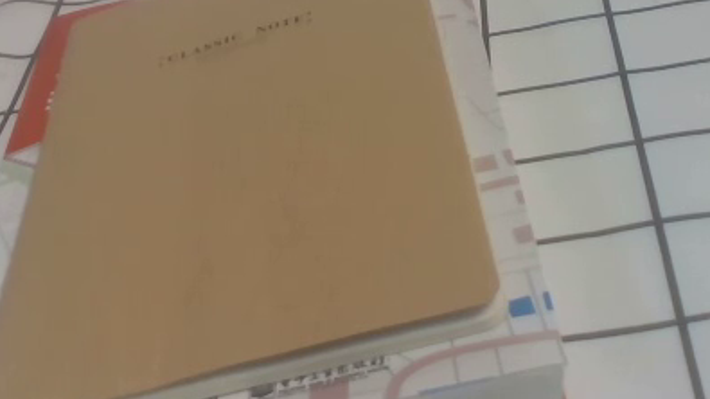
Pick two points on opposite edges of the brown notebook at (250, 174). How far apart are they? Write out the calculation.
True size ≈ 14.0 cm
Endpoints: (20, 233), (457, 122)
Size in the image = √((457 − 20)² + (233 − 122)²) = 451 px
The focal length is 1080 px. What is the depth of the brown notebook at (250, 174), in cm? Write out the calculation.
Distance = focal length × true size ÷ size in the image = 1080 × 14.0 ÷ 451 = 33.5 cm
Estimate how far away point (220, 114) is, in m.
0.36
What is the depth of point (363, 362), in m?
0.28
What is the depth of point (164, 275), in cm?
30.9
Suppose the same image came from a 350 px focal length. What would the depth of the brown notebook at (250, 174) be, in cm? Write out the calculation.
Distance = focal length × true size ÷ size in the image = 350 × 14.0 ÷ 451 = 10.9 cm
